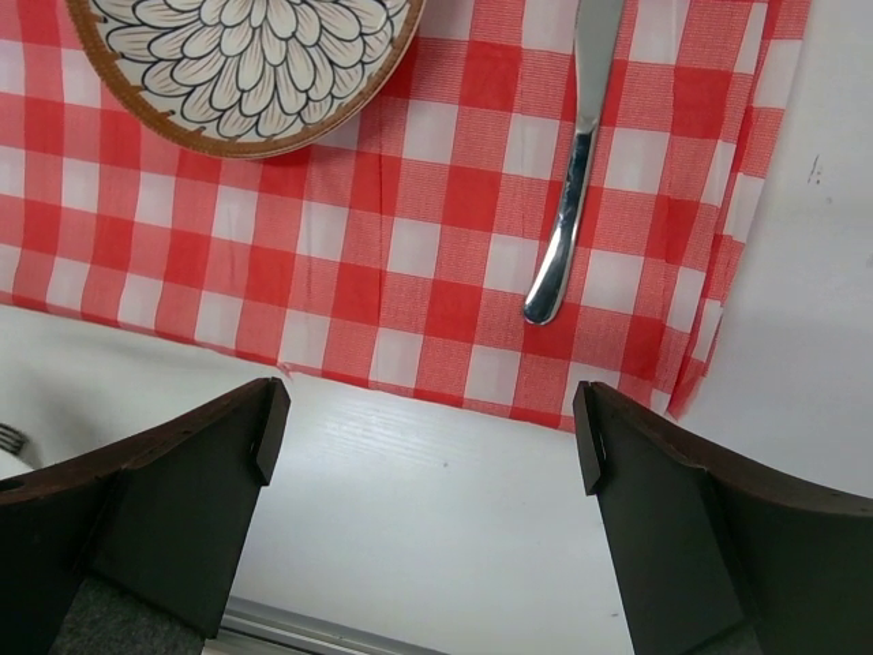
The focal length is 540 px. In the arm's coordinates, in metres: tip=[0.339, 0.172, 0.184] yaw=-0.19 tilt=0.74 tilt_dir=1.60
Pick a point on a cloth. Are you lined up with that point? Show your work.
Cloth: pixel (368, 258)
Spot straight below the gripper: (497, 316)
Error right in the image ~ -0.074 m
Error up in the image ~ 0.033 m
Image right, in the arm's axes = (cos(yaw), sin(yaw)) = (cos(-0.19), sin(-0.19)) = (0.982, -0.189)
Image up, in the arm's axes = (-sin(yaw), cos(yaw)) = (0.189, 0.982)
Move = error right * image right + error up * image up = -0.074 * (0.982, -0.189) + 0.033 * (0.189, 0.982) = (-0.066, 0.046) m
Goal = tip + move = (0.339, 0.172) + (-0.066, 0.046) = (0.273, 0.218) m
Length of the move = sqrt((-0.066)**2 + 0.046**2) = 0.080 m
Lined up (within 0.02 m)? 0.080 >= 0.02, so no
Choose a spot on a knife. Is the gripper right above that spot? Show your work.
Knife: pixel (553, 276)
Spot straight below the gripper: (497, 316)
Error right in the image ~ 0.030 m
Error up in the image ~ 0.023 m
Image right, in the arm's axes = (cos(yaw), sin(yaw)) = (cos(-0.19), sin(-0.19)) = (0.982, -0.189)
Image up, in the arm's axes = (-sin(yaw), cos(yaw)) = (0.189, 0.982)
Move = error right * image right + error up * image up = 0.030 * (0.982, -0.189) + 0.023 * (0.189, 0.982) = (0.034, 0.017) m
Goal = tip + move = (0.339, 0.172) + (0.034, 0.017) = (0.373, 0.189) m
Length of the move = sqrt(0.034**2 + 0.017**2) = 0.038 m
Lined up (within 0.02 m)? 0.038 >= 0.02, so no
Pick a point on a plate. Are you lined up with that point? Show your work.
Plate: pixel (232, 78)
Spot straight below the gripper: (497, 316)
Error right in the image ~ -0.152 m
Error up in the image ~ 0.135 m
Image right, in the arm's axes = (cos(yaw), sin(yaw)) = (cos(-0.19), sin(-0.19)) = (0.982, -0.189)
Image up, in the arm's axes = (-sin(yaw), cos(yaw)) = (0.189, 0.982)
Move = error right * image right + error up * image up = -0.152 * (0.982, -0.189) + 0.135 * (0.189, 0.982) = (-0.124, 0.161) m
Goal = tip + move = (0.339, 0.172) + (-0.124, 0.161) = (0.215, 0.333) m
Length of the move = sqrt((-0.124)**2 + 0.161**2) = 0.203 m
Lined up (within 0.02 m)? 0.203 >= 0.02, so no
